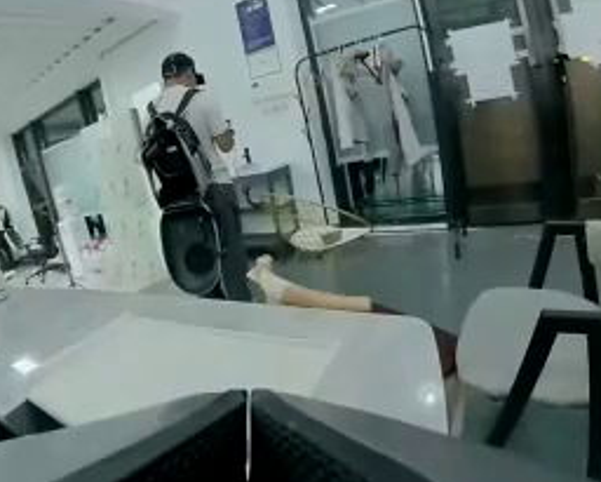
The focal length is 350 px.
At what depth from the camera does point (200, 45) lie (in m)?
2.808

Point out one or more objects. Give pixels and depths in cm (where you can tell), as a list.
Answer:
- table (404, 349): 31.5 cm
- person (210, 125)
- white lid (170, 349): 28.6 cm

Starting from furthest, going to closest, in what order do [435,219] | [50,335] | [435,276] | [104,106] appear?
[104,106] > [435,219] > [435,276] > [50,335]

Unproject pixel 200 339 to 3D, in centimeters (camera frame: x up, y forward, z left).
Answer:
(-8.7, 29.5, 8.5)

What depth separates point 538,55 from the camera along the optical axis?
6.981ft

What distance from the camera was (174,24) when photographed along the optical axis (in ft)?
9.277

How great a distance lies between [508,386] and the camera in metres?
0.632

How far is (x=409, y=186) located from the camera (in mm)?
2871

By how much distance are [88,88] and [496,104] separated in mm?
4516

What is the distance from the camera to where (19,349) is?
0.481 m

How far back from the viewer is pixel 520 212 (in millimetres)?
2573

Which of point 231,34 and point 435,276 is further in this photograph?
point 231,34

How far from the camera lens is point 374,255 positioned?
265.4 centimetres

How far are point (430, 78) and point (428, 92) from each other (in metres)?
0.114

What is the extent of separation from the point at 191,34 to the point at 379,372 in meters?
3.351

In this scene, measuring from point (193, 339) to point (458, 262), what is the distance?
7.401 ft

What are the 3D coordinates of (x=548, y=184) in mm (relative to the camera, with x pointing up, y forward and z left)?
(398, 2413, -1861)

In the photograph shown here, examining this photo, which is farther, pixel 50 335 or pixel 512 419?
pixel 512 419
